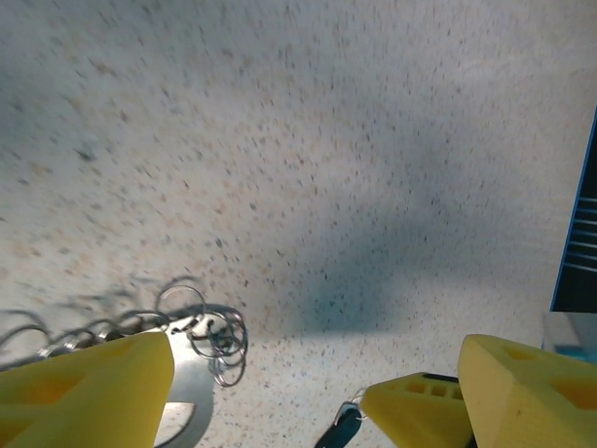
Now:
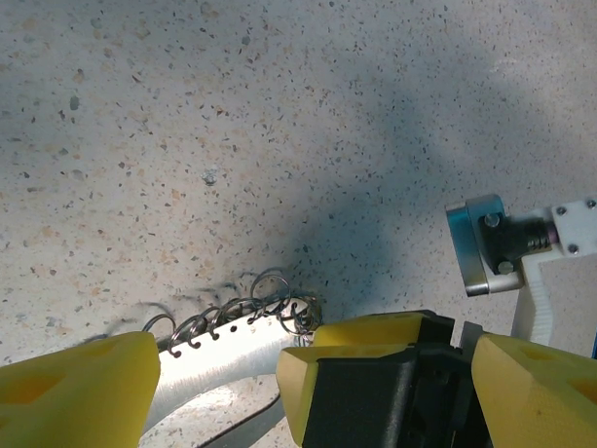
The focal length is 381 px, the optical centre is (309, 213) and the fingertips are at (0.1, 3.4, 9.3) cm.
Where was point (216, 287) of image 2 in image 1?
[101, 291]
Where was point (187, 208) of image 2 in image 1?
[54, 188]
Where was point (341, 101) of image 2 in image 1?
[267, 72]
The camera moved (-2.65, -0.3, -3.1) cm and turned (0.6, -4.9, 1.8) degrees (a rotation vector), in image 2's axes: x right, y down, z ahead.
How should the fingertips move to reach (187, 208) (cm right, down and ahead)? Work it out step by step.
Same point in image 1: (54, 188)
Lens distortion: small
Without the rotation = (54, 188) rotated by (-0.6, 4.9, -1.8) degrees = (98, 200)
Disparity in x = 98 − 187 = -89 px
Pixels from centre = 98 − 309 = -211 px
Depth = (focal length × move right − pixels from centre × move ahead) / disparity = (381 × (-2.65) − (-211) × (-3.1)) / (-89) = (-1009.65 − 654.1) / (-89) = -1663.75 / (-89) = 18.7 cm
Right of the camera = (x − centre x) × depth / focal length = (187 − 309) × 18.7 / 381 = -6.0 cm
Down from the camera = (y − centre y) × depth / focal length = (208 − 213) × 18.7 / 381 = -0.2 cm
Offset = (right, down, depth) − fingertips = (-6.0, -0.2, 18.7) − (0.1, 3.4, 9.3) = (-6.1, -3.6, 9.4) cm
Between the fingers? no
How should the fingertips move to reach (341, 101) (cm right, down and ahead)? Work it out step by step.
Same point in image 1: (267, 72)
Lens distortion: small
Without the rotation = (267, 72) rotated by (-0.6, 4.9, -1.8) degrees = (296, 78)
Disparity in x = 296 − 341 = -45 px
Pixels from centre = 296 − 309 = -13 px
Depth = (focal length × move right − pixels from centre × move ahead) / disparity = (381 × (-2.65) − (-13) × (-3.1)) / (-45) = (-1009.65 − 40.3) / (-45) = -1049.95 / (-45) = 23.3 cm
Right of the camera = (x − centre x) × depth / focal length = (341 − 309) × 23.3 / 381 = 2.0 cm
Down from the camera = (y − centre y) × depth / focal length = (101 − 213) × 23.3 / 381 = -6.8 cm
Offset = (right, down, depth) − fingertips = (2.0, -6.8, 23.3) − (0.1, 3.4, 9.3) = (1.9, -10.2, 14.0) cm
Between the fingers? no
